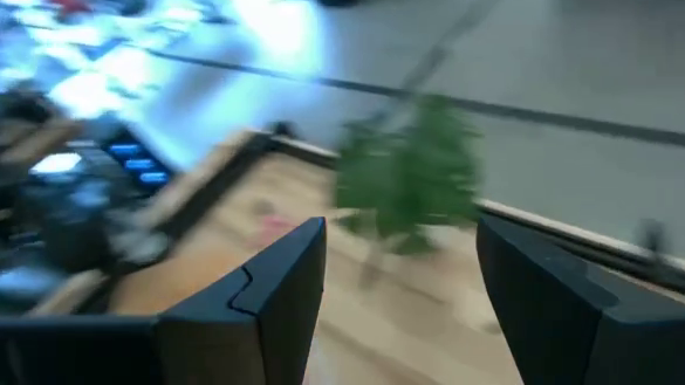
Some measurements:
How far are the gripper fingertips from the leafy plant at pixel (406, 179)? -> 273 mm
